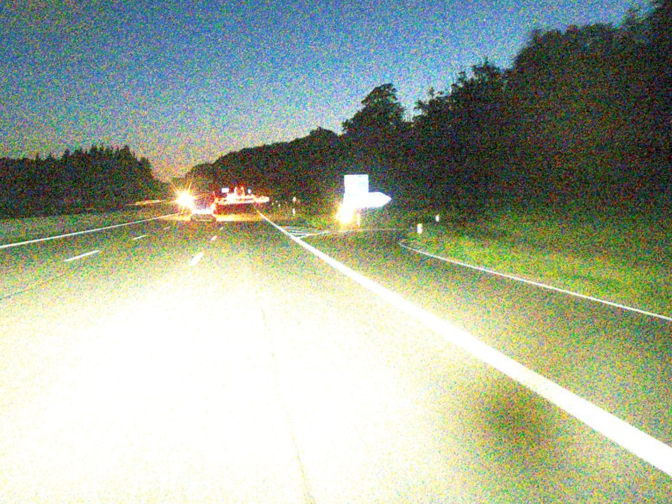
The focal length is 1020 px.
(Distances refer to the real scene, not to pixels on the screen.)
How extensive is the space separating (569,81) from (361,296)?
32.8 metres

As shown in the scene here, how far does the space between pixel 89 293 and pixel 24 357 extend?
300 inches

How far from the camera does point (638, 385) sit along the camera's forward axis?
9289mm

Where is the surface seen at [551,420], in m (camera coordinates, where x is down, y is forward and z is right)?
(1.16, 7.58, 1.55)

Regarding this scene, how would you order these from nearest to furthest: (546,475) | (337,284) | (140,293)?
(546,475) → (140,293) → (337,284)

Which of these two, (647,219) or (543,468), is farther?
(647,219)

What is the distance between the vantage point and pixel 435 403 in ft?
27.3

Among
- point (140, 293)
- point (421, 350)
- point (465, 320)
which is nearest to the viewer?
point (421, 350)

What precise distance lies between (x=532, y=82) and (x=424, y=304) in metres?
32.7

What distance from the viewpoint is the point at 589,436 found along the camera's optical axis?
7.14m

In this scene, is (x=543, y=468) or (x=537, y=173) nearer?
(x=543, y=468)

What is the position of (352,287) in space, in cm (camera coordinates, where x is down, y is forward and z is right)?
(66, 1976, 31)

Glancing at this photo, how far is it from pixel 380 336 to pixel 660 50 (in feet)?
70.7

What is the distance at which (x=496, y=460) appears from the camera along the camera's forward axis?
642 centimetres

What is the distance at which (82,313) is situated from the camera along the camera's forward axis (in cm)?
1429

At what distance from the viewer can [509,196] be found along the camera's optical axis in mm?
48883

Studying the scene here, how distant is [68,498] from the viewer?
5279 millimetres

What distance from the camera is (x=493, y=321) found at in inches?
560

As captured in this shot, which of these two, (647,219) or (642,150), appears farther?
(642,150)

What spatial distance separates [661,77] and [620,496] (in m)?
27.5

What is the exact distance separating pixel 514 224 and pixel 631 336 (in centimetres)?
3332

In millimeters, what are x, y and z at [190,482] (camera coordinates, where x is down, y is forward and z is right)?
(1221, 5665, -813)

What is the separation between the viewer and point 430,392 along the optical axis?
866 centimetres
